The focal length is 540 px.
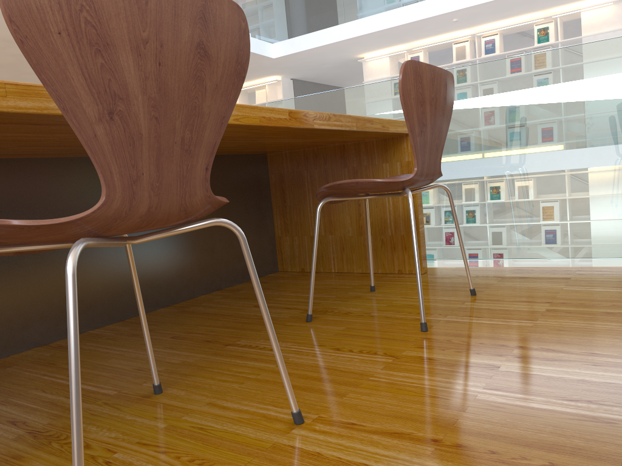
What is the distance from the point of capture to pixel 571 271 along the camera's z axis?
6.35ft

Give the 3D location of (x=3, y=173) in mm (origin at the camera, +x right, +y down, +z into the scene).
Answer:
(-868, -169, 1520)

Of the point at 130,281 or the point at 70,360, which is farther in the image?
the point at 130,281

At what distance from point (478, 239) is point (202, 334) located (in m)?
1.18

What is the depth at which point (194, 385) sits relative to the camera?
1.15m

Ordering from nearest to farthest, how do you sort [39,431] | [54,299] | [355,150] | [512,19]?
[39,431] → [54,299] → [355,150] → [512,19]

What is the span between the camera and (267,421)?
3.09ft

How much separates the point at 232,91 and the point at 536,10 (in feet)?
24.1

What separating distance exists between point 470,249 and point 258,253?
919mm

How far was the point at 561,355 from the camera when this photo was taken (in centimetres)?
112

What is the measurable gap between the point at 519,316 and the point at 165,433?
3.15 ft

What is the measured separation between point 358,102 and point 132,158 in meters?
1.76

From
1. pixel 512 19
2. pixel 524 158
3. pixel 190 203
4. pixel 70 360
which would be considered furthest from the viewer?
pixel 512 19

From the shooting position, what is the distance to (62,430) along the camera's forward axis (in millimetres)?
985

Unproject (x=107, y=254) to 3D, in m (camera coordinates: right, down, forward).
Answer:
(-0.68, 0.07, 1.79)

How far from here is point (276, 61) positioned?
333 inches

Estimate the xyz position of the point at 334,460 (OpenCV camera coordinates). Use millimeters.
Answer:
(34, 333, 789)

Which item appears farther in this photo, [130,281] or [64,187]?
[130,281]

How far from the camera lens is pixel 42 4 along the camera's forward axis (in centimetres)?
57

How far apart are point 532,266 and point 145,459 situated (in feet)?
21.4

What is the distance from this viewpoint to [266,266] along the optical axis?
8.13ft

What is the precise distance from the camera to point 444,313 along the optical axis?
154 centimetres

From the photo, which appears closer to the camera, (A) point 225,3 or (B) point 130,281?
(A) point 225,3
